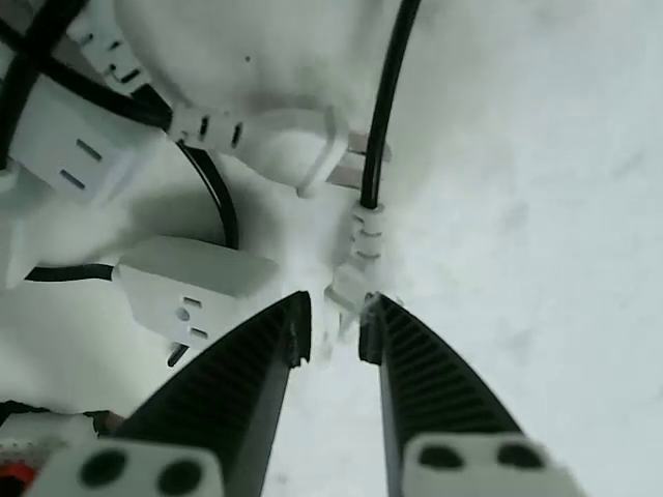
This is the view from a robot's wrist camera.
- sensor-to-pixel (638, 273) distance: 5.3in
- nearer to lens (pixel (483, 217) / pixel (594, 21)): pixel (594, 21)
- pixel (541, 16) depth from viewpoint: 4.0in
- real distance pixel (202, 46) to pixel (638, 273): 5.3in
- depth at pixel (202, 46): 4.7in
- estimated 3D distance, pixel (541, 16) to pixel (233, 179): 3.5in
